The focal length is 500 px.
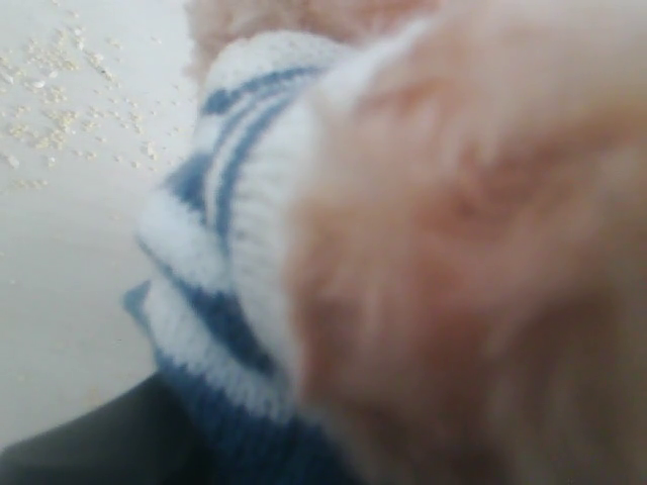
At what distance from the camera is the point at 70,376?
0.624 feet

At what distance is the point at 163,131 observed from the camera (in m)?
0.250

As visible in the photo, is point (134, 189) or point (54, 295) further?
point (134, 189)

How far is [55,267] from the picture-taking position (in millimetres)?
195

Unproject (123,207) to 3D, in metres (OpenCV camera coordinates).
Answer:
(-0.088, -0.006, 0.223)

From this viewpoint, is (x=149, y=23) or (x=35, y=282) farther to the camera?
(x=149, y=23)

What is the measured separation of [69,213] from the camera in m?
0.204

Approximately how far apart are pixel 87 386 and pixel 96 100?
12.3cm

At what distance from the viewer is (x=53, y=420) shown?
18.2cm

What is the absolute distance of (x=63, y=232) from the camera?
7.90 inches

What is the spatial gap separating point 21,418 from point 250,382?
14.5 centimetres

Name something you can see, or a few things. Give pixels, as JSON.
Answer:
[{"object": "bear", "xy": [445, 243]}]

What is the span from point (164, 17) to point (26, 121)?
103 mm

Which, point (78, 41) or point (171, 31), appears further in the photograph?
point (171, 31)

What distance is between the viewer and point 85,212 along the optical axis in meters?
0.209

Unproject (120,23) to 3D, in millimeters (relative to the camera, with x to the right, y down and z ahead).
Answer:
(-98, -96, 246)

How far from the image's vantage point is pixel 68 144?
0.211 meters
